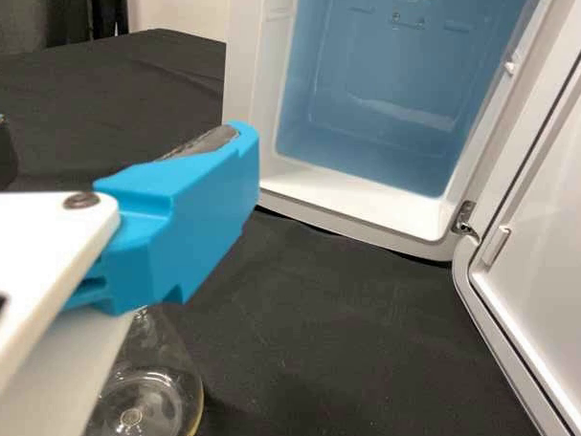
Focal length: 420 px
**Work out whether the spot at pixel [394, 108] or the spot at pixel [528, 156] is the more distant one. Format: JSON**
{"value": "spot at pixel [394, 108]"}

**quick check: the spot at pixel [516, 126] or the spot at pixel [100, 64] closer to cam? Format: JSON**
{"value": "spot at pixel [516, 126]"}

**Which is the more distant of the spot at pixel [390, 299] and the spot at pixel [543, 310]? Format: JSON**
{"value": "spot at pixel [390, 299]"}

**Can you estimate how far the spot at pixel [516, 126] is from the spot at pixel [390, 299], in centimetres? Roughly is fine. Format: JSON**
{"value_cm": 17}

**Checking: how far is the spot at pixel [123, 378] from my camera right now, in centimetres? Roughly is fine. Format: JSON**
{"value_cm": 26}

